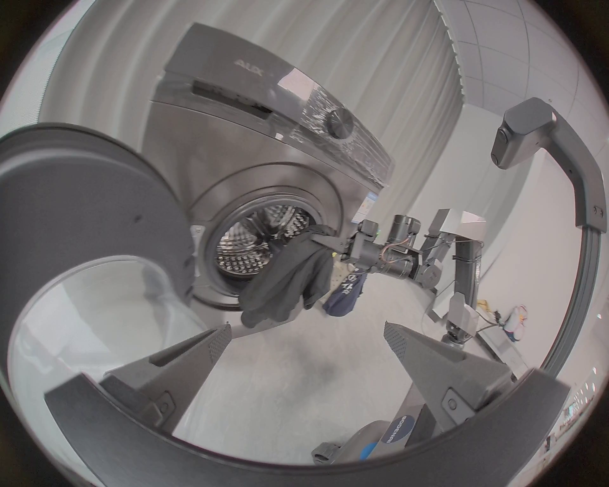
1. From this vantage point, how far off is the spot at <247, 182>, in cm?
26.7 centimetres.
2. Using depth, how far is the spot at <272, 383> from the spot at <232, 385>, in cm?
15.1 centimetres.
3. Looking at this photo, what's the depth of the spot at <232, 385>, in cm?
44.3 centimetres.
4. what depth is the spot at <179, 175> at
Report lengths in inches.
7.7 inches.
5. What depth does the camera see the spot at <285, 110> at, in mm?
203 millimetres.
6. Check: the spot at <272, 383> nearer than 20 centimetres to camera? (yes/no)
No.
